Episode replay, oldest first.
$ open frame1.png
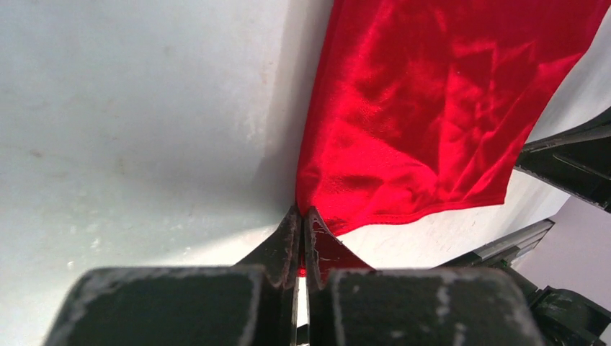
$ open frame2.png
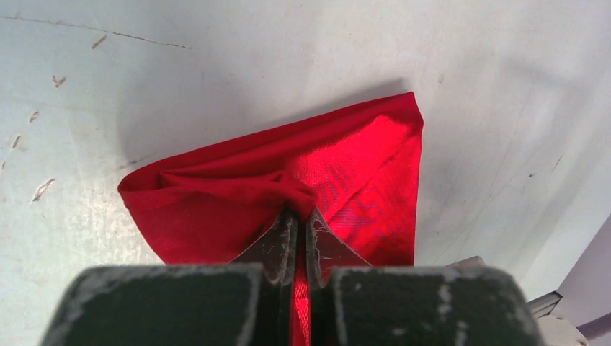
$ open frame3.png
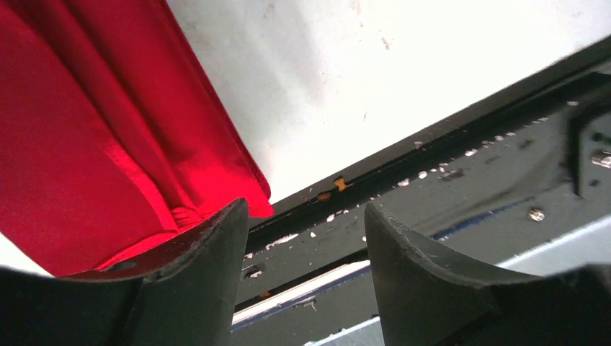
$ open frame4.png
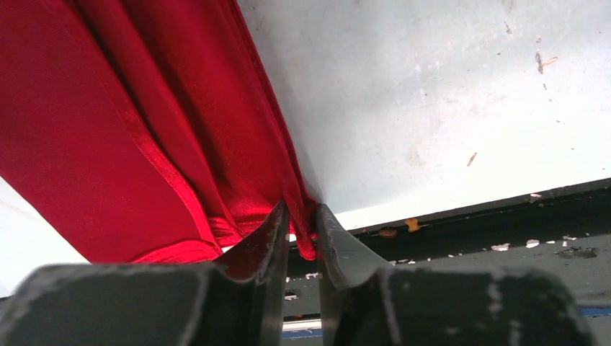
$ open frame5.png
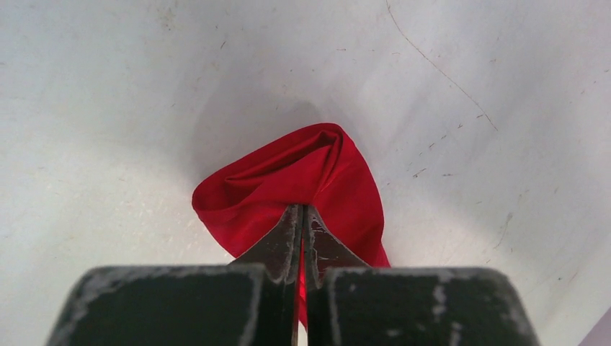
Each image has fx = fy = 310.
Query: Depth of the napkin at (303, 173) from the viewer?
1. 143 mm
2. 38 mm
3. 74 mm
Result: 1
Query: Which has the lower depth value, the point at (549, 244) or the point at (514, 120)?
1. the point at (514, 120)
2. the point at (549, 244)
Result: 1
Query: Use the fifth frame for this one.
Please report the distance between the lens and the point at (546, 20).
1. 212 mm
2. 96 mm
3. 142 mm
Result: 1
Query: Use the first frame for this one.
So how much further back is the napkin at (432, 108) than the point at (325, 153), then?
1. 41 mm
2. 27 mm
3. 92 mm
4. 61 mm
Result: 2
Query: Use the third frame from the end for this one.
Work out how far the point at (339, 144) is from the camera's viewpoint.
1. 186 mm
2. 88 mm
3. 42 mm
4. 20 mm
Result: 1
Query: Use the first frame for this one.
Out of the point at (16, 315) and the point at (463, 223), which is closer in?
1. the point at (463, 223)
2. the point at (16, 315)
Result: 2
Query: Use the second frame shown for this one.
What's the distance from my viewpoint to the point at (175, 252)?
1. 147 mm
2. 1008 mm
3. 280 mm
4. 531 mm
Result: 1
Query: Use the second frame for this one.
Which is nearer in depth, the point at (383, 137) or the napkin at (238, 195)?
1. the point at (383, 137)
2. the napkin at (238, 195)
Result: 2
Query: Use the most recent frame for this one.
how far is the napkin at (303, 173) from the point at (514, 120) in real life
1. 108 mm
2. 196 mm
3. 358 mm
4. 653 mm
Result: 2
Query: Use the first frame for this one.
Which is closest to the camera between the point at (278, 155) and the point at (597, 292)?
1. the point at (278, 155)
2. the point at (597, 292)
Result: 1
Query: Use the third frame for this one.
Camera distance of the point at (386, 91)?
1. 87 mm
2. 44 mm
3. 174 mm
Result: 3
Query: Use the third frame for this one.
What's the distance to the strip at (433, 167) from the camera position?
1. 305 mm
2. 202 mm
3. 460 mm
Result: 2
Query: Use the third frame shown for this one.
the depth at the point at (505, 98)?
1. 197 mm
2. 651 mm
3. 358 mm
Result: 1
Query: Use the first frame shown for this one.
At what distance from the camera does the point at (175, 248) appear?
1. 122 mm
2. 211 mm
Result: 1
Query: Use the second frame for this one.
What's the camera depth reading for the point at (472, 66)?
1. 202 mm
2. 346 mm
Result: 1
